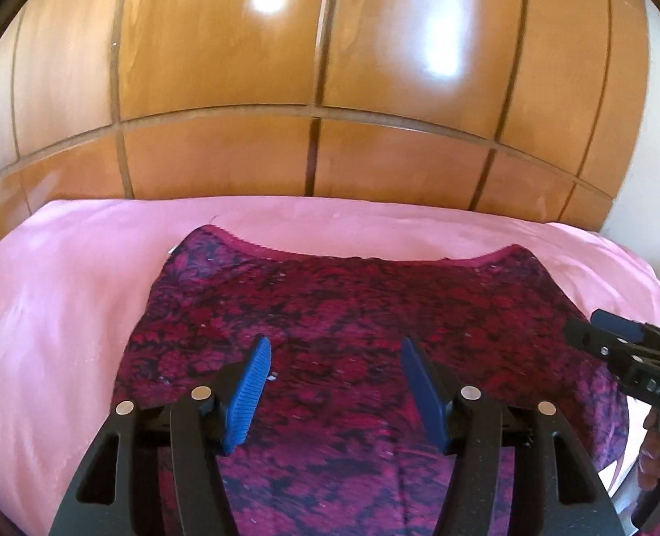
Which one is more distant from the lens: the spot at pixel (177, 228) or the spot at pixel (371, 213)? the spot at pixel (371, 213)
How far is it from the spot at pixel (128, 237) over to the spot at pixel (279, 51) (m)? approx. 0.358 m
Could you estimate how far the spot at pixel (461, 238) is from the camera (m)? approx. 0.404 m
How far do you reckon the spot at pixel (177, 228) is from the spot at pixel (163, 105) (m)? approx. 0.225 m
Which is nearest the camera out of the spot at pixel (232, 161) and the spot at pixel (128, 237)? the spot at pixel (128, 237)
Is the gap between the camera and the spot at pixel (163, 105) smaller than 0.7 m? yes
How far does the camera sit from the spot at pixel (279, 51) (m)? approx. 0.323 m
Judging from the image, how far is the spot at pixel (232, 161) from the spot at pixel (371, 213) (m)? approx. 0.256 m
